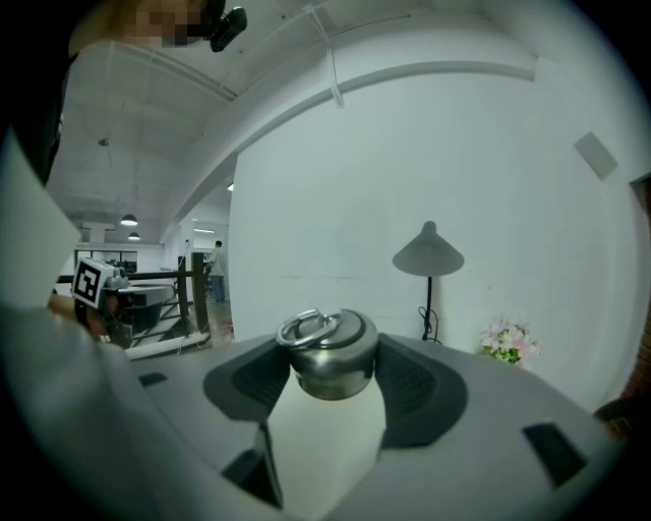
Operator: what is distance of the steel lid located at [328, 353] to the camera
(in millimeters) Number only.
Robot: 65
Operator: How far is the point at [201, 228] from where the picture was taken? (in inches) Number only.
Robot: 151.1
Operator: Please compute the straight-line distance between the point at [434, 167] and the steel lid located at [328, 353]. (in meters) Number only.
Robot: 0.703
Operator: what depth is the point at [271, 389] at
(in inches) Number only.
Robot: 2.5
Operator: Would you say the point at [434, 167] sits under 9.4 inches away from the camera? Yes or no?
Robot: No
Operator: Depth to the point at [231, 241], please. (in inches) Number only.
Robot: 43.9
